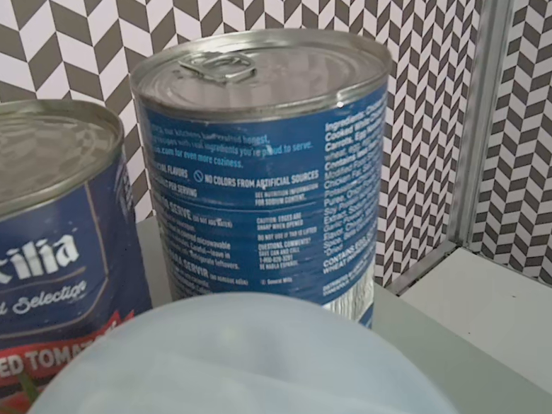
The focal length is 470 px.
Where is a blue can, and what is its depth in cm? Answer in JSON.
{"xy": [262, 108], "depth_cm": 12.5}
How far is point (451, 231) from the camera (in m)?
0.882
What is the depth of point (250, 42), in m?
0.181
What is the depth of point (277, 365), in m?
0.082
